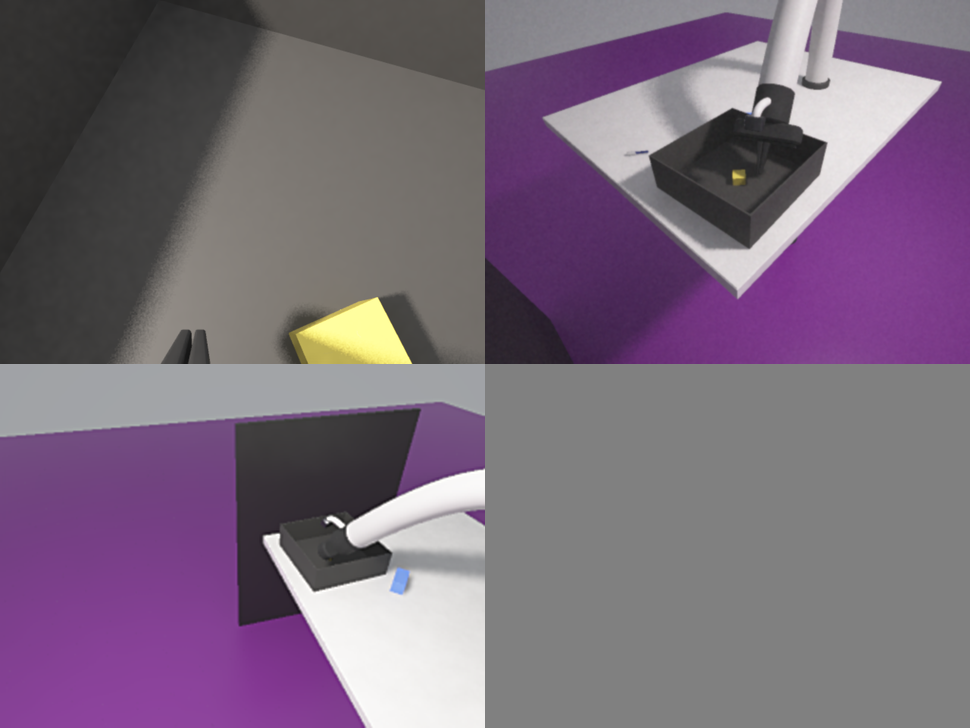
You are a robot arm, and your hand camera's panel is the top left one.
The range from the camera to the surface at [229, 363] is 11.5cm.
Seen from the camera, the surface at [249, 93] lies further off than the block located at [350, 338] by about 5.0cm.
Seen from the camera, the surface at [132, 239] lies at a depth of 12.9cm.
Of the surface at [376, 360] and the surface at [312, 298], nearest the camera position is the surface at [376, 360].
